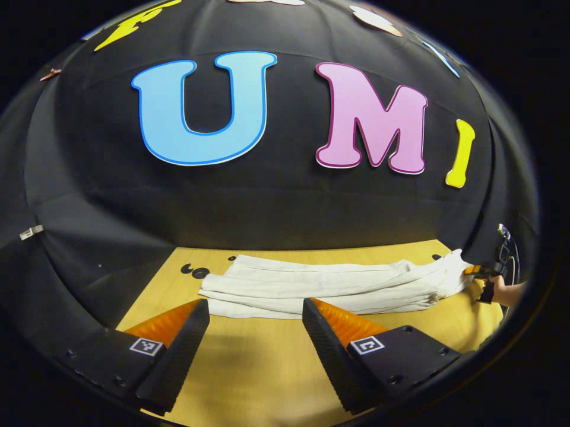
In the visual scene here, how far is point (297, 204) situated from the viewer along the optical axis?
486 mm

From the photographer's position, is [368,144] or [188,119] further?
[368,144]

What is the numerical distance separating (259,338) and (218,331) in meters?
0.09

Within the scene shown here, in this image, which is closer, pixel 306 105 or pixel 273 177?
pixel 306 105

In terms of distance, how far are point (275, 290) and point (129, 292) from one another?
22.58 inches

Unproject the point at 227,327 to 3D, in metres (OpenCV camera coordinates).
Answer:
(-0.111, 0.275, 0.322)

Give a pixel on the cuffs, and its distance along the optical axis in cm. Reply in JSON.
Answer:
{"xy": [222, 291], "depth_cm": 41.6}

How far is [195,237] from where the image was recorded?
1.769 feet

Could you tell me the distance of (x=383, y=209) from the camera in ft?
1.69

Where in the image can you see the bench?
(256, 362)

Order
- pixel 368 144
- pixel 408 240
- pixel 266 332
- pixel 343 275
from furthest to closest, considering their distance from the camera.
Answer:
pixel 408 240 > pixel 343 275 > pixel 368 144 > pixel 266 332

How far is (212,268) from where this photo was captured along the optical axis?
1.743 feet

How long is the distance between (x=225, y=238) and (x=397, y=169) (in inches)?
21.56

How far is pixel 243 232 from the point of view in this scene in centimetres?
53.8

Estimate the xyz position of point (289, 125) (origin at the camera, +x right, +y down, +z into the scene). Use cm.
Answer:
(1.6, -21.4, 36.8)

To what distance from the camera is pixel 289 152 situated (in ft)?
1.32

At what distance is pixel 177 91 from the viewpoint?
28.3 centimetres

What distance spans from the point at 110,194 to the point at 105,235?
173 millimetres

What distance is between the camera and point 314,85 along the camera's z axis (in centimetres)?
32.2
